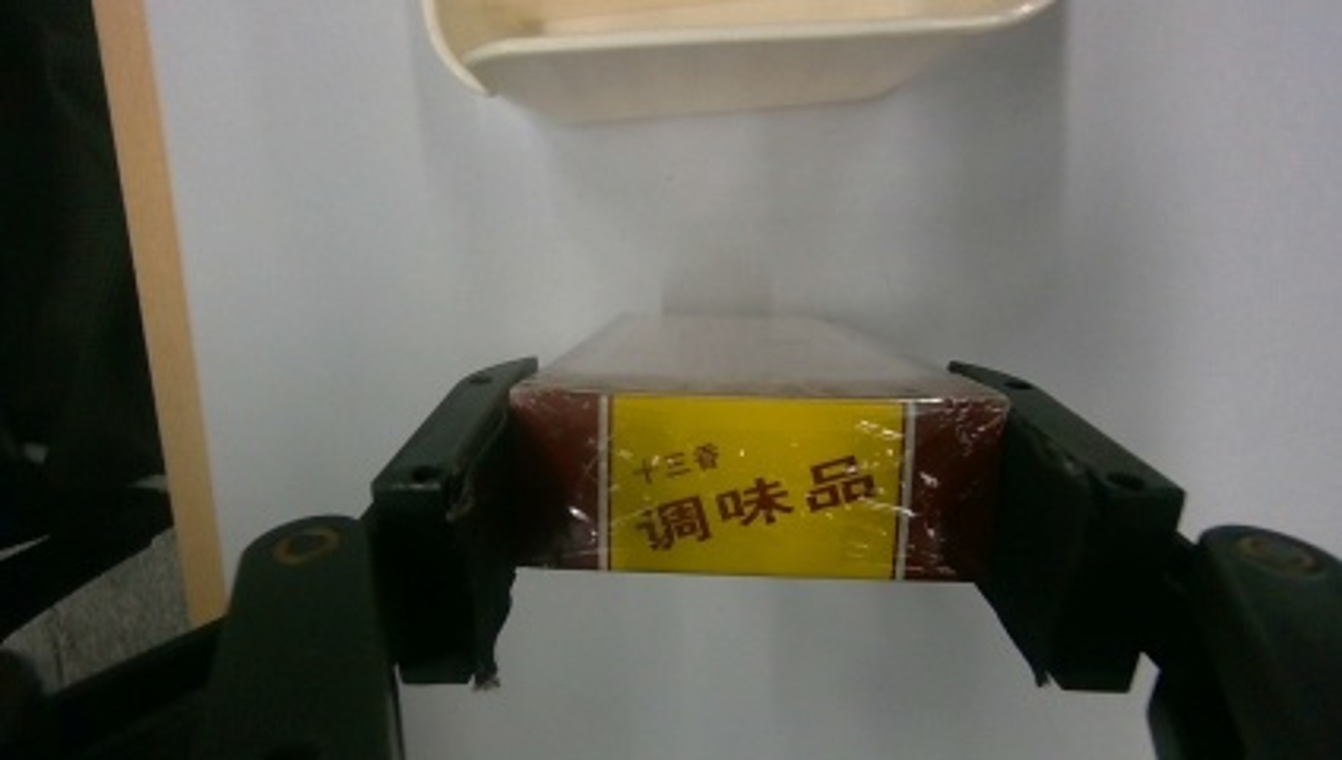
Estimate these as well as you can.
<question>What is the true length of the yellow label @ (758, 482), not its size in pixels? Give it in centimetres. Round it.</question>
<answer>close to 3 centimeters</answer>
<question>I'm wondering whether the yellow label @ (758, 482) is less wide than 1.1 centimeters. True or false?</question>
<answer>false</answer>
<question>Between the yellow label @ (758, 482) and the cream plastic tray @ (593, 58), what's closest to the camera?</question>
<answer>The yellow label is closer.</answer>
